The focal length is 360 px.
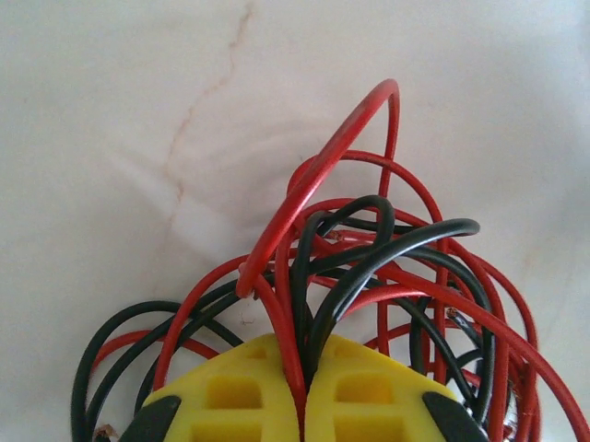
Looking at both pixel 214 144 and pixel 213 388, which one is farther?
pixel 214 144

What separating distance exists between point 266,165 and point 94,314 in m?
0.070

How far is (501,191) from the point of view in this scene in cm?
16.7

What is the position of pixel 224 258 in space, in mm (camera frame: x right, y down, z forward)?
(-23, 12, 119)

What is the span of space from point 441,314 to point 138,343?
0.093 metres

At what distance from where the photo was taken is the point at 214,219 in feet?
0.386

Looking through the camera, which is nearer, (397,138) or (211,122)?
(211,122)

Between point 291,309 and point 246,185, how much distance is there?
2.17 inches

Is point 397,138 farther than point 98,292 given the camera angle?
Yes

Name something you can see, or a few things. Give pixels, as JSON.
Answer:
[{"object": "cables", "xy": [387, 276]}]

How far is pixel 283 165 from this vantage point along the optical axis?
0.126 m

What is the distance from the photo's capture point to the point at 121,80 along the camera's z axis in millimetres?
107

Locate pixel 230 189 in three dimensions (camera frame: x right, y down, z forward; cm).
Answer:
(-2.1, -1.0, 12.0)

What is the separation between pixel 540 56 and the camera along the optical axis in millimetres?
175

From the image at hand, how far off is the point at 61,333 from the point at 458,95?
0.171m

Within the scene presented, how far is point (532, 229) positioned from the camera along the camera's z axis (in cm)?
17.5

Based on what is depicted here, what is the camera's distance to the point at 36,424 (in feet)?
0.327

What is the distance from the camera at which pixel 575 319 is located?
188mm
